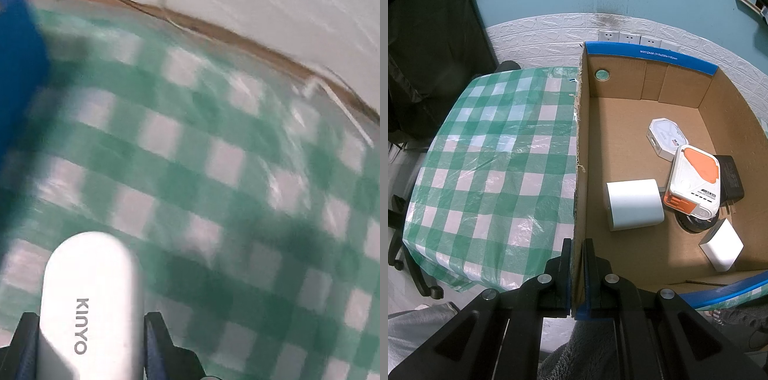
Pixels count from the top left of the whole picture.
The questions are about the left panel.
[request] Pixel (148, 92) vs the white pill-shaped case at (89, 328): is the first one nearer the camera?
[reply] No.
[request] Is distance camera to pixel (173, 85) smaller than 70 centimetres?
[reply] Yes.
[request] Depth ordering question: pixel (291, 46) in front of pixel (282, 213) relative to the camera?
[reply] No.
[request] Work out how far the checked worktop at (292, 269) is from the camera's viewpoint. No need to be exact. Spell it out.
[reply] Twenty-eight centimetres.
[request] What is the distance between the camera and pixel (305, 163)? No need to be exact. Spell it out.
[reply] Thirty centimetres.
